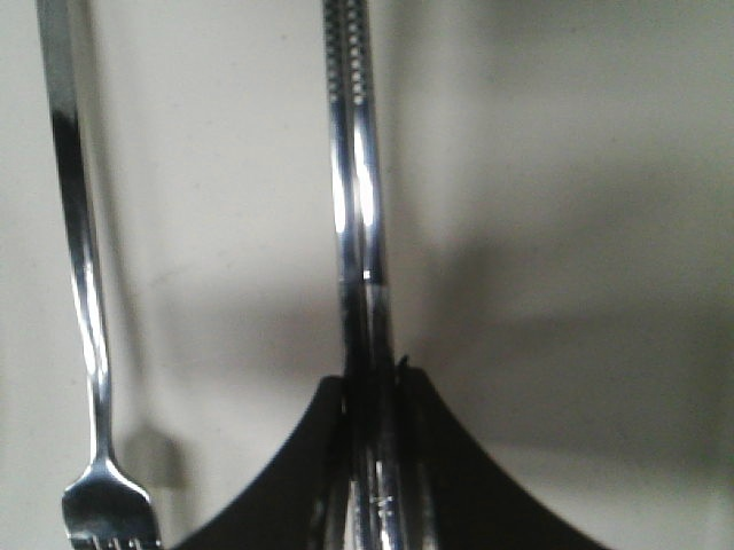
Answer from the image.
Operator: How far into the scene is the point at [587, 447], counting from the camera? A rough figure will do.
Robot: From where the picture was taken, the point at [587, 447] is about 131 mm away.
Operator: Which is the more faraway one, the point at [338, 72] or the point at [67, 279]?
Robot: Measured from the camera, the farther of the point at [338, 72] and the point at [67, 279] is the point at [67, 279].
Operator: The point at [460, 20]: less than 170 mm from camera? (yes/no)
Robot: Yes.
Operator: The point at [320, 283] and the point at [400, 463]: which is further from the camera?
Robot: Of the point at [320, 283] and the point at [400, 463], the one farther from the camera is the point at [320, 283].
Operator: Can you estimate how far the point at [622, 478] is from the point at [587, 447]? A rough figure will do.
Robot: From the point at [587, 447] to the point at [622, 478] it is 10 mm.
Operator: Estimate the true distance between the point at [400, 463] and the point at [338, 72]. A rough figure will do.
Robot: The Euclidean distance from the point at [400, 463] to the point at [338, 72] measures 73 mm.
